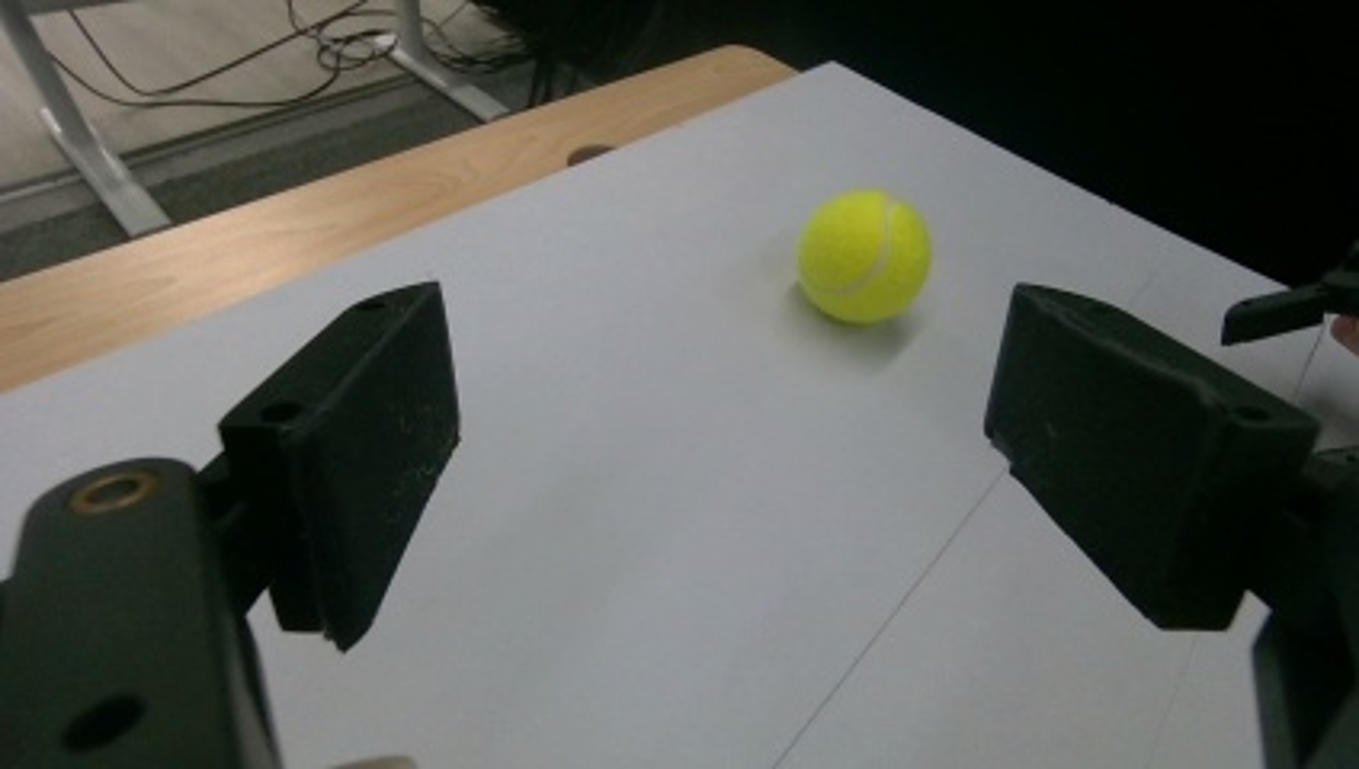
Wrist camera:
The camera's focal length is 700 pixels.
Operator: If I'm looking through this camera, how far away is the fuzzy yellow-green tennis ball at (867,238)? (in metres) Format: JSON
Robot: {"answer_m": 0.328}
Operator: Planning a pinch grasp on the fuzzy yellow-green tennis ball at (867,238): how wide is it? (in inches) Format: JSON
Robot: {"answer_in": 2.5}
